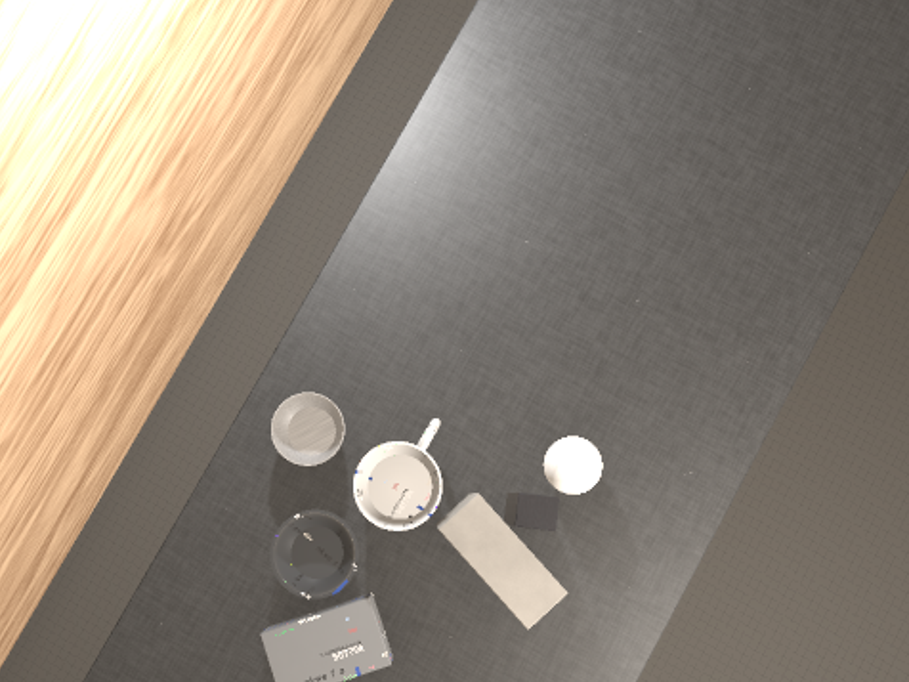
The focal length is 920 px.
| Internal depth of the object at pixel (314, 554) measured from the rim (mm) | 29 |
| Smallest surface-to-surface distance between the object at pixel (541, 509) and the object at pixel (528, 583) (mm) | 7 |
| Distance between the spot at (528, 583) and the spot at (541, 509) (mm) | 84 |
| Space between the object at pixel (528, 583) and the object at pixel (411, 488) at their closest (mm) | 13 |
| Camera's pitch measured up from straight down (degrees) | 10 |
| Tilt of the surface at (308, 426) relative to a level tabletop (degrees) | 0 |
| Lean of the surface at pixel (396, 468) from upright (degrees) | 90 |
